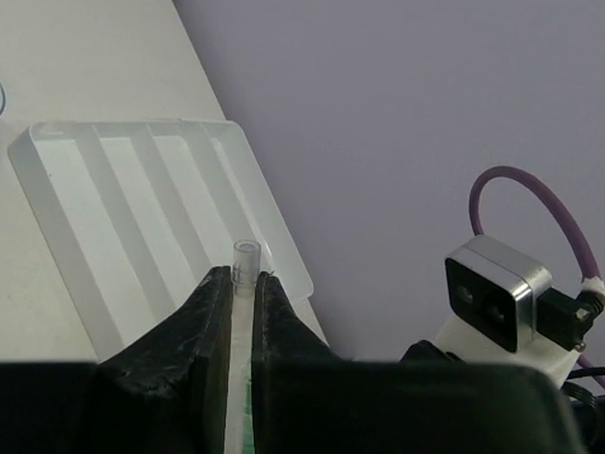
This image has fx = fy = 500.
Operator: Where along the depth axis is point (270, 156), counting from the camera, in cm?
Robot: Roughly 80.3 centimetres.
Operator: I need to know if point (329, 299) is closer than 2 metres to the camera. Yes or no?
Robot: Yes.
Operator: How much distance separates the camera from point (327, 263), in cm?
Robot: It's roughly 78.9 centimetres from the lens.
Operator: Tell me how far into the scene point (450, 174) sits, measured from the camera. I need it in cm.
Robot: Roughly 70.0 centimetres.
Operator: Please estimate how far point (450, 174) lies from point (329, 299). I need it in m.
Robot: That's roughly 0.265 metres.
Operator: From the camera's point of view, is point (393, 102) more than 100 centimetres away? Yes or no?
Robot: No.
